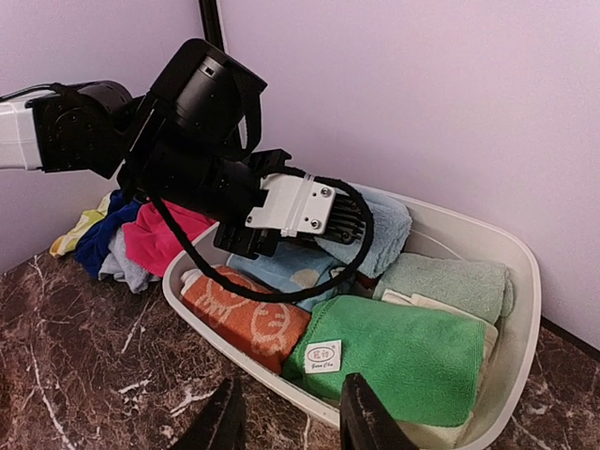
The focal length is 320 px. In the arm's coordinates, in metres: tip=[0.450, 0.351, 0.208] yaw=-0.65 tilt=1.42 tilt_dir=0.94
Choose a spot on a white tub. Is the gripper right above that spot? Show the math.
White tub: pixel (444, 233)
Where the gripper would land: below the picture
Gap right in the picture ≈ 0.174 m
Gap up in the picture ≈ 0.249 m
Picture right, in the arm's axes = (cos(yaw), sin(yaw)) = (cos(-0.65), sin(-0.65)) = (0.796, -0.605)
Picture up, in the arm's axes = (-sin(yaw), cos(yaw)) = (0.605, 0.796)
Move = gap right × picture right + gap up × picture up = 0.174 × (0.796, -0.605) + 0.249 × (0.605, 0.796) = (0.289, 0.093) m
New position = tip + move = (0.450, 0.351) + (0.289, 0.093) = (0.739, 0.444) m
Length of the move = √(0.289² + 0.093²) = 0.304 m
Lined up (within 0.02 m)? 0.304 ≥ 0.02, so no
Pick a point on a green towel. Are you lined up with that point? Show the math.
Green towel: pixel (417, 355)
Where the gripper would land: below the picture
Gap right in the picture ≈ 0.079 m
Gap up in the picture ≈ 0.069 m
Picture right, in the arm's axes = (cos(yaw), sin(yaw)) = (cos(-0.65), sin(-0.65)) = (0.796, -0.605)
Picture up, in the arm's axes = (-sin(yaw), cos(yaw)) = (0.605, 0.796)
Move = gap right × picture right + gap up × picture up = 0.079 × (0.796, -0.605) + 0.069 × (0.605, 0.796) = (0.105, 0.007) m
New position = tip + move = (0.450, 0.351) + (0.105, 0.007) = (0.555, 0.358) m
Length of the move = √(0.105² + 0.007²) = 0.105 m
Lined up (within 0.02 m)? 0.105 ≥ 0.02, so no
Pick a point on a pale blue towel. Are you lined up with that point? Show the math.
Pale blue towel: pixel (296, 267)
Where the gripper would land: below the picture
Gap right in the picture ≈ -0.008 m
Gap up in the picture ≈ 0.205 m
Picture right, in the arm's axes = (cos(yaw), sin(yaw)) = (cos(-0.65), sin(-0.65)) = (0.796, -0.605)
Picture up, in the arm's axes = (-sin(yaw), cos(yaw)) = (0.605, 0.796)
Move = gap right × picture right + gap up × picture up = -0.008 × (0.796, -0.605) + 0.205 × (0.605, 0.796) = (0.118, 0.168) m
New position = tip + move = (0.450, 0.351) + (0.118, 0.168) = (0.568, 0.519) m
Length of the move = √(0.118² + 0.168²) = 0.205 m
Lined up (within 0.02 m)? 0.205 ≥ 0.02, so no
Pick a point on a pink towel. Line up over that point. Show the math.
Pink towel: pixel (151, 244)
Where the gripper would land: below the picture
Gap right in the picture ≈ -0.205 m
Gap up in the picture ≈ 0.273 m
Picture right, in the arm's axes = (cos(yaw), sin(yaw)) = (cos(-0.65), sin(-0.65)) = (0.796, -0.605)
Picture up, in the arm's axes = (-sin(yaw), cos(yaw)) = (0.605, 0.796)
Move = gap right × picture right + gap up × picture up = -0.205 × (0.796, -0.605) + 0.273 × (0.605, 0.796) = (0.002, 0.341) m
New position = tip + move = (0.450, 0.351) + (0.002, 0.341) = (0.452, 0.692) m
Length of the move = √(0.002² + 0.341²) = 0.341 m
Already lined up (within 0.02 m)? 0.341 ≥ 0.02, so no
